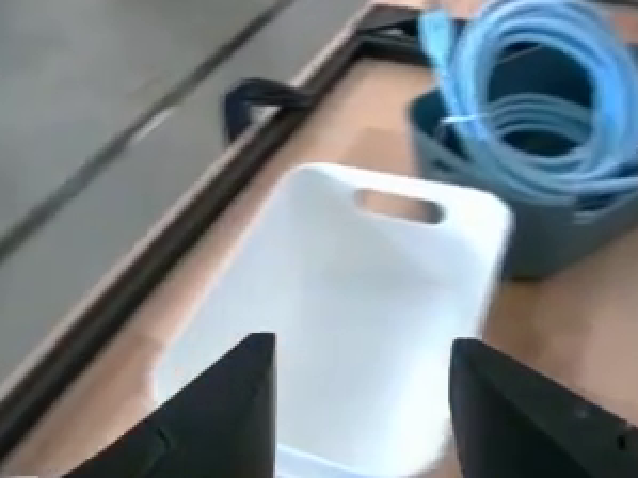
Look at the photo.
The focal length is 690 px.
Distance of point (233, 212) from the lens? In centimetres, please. 53.1 cm
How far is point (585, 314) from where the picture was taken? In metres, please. 0.437 m
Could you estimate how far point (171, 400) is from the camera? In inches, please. 3.2 in
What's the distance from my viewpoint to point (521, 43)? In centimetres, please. 51.6 cm
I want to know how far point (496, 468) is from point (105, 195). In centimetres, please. 202.0 cm
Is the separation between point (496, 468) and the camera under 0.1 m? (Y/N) Y
